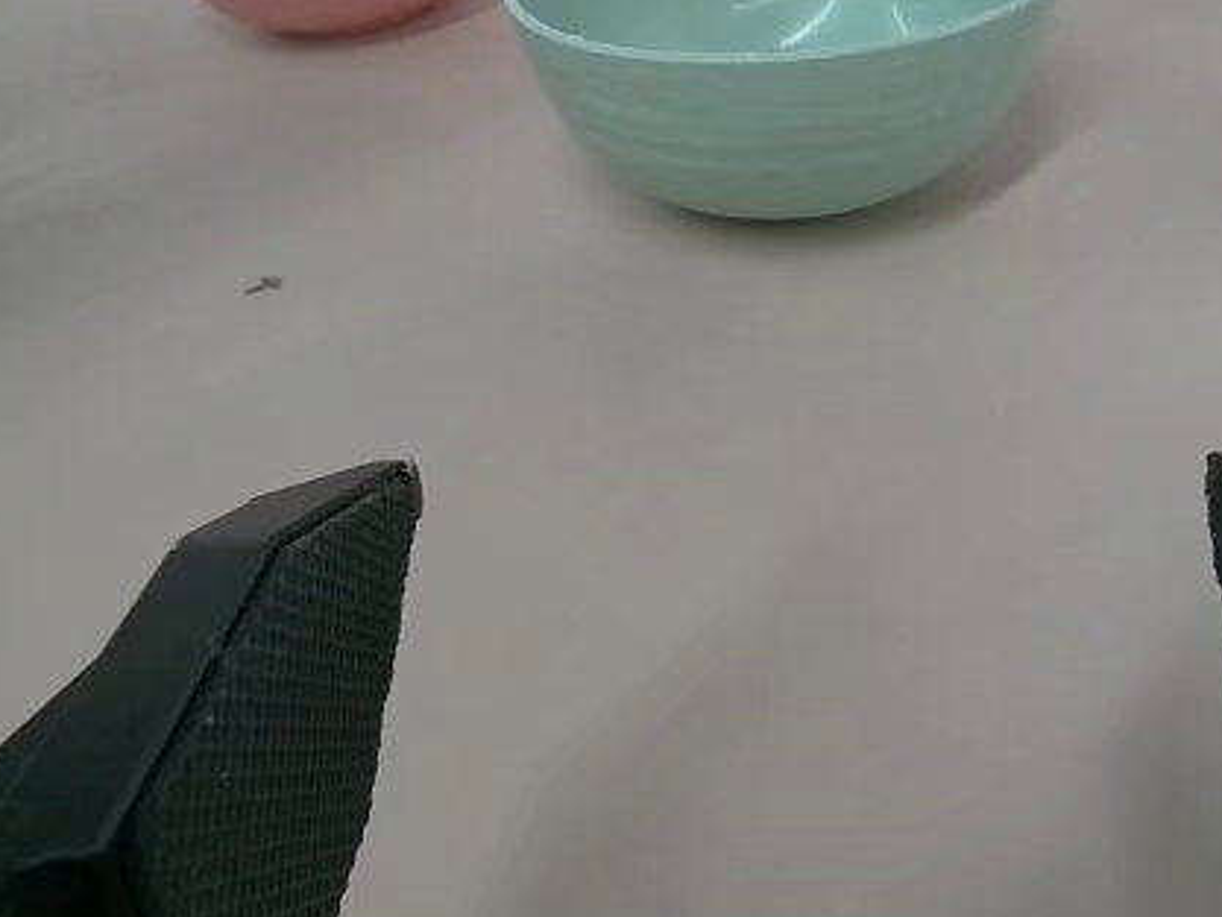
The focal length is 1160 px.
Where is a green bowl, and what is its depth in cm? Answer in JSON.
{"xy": [663, 16], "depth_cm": 31.1}
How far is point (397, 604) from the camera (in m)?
0.096
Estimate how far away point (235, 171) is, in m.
0.333
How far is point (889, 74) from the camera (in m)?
0.224
